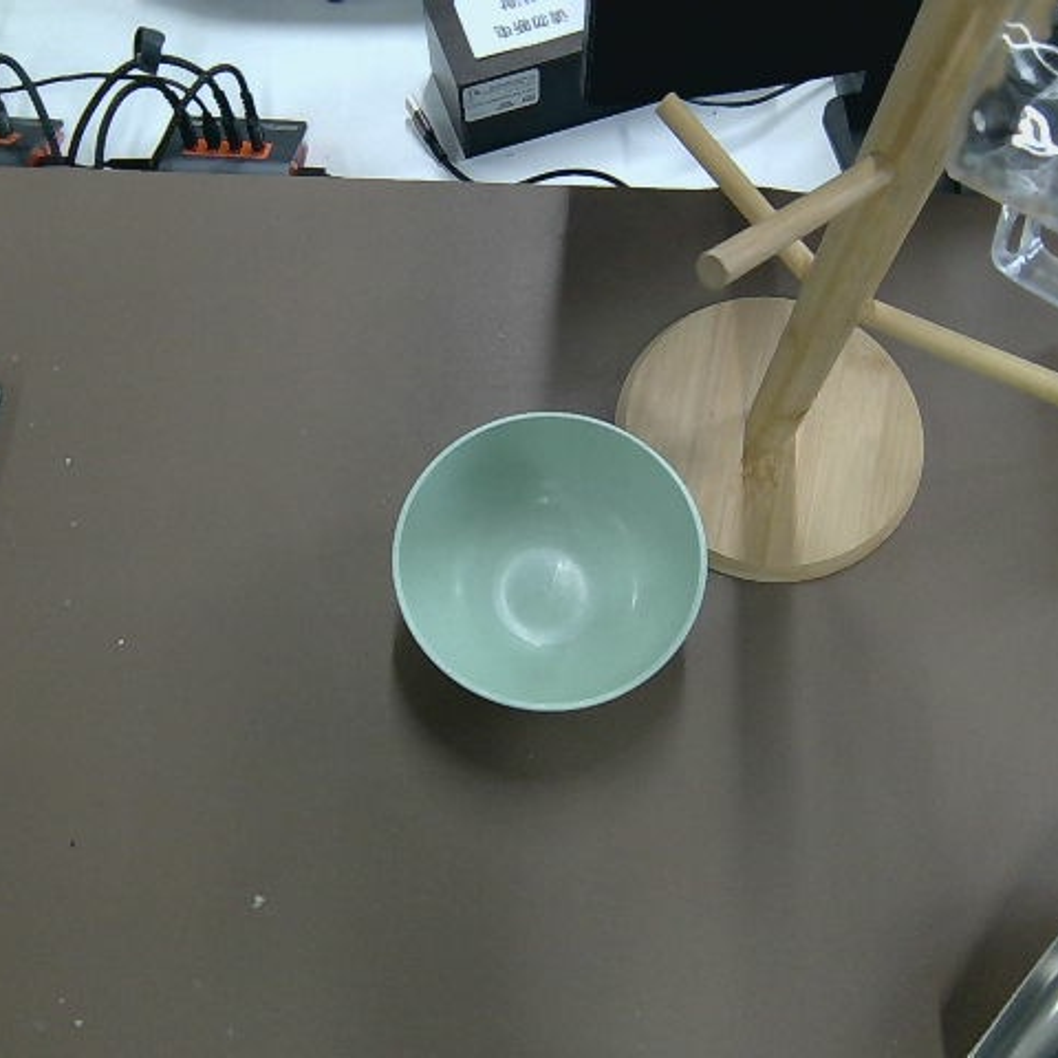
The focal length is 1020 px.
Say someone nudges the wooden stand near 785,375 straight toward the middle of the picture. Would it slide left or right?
Left
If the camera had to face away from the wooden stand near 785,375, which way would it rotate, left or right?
Left
